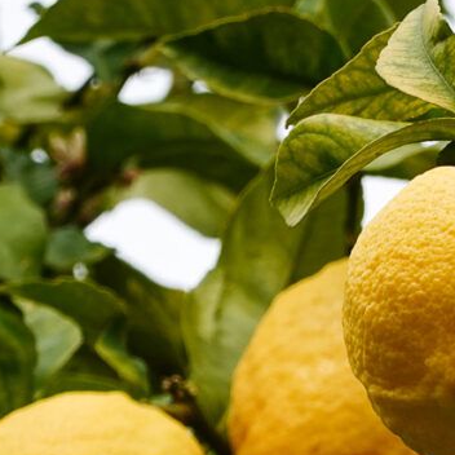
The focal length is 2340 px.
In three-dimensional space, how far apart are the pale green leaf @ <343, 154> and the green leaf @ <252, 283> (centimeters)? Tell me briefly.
Estimated: 22.3 cm.
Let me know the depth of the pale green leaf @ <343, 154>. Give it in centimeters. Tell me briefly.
Depth: 55.7 cm.
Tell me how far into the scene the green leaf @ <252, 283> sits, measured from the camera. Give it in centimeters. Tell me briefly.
Close to 77.6 cm.
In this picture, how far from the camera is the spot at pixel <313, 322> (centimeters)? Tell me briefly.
Roughly 69.9 cm.
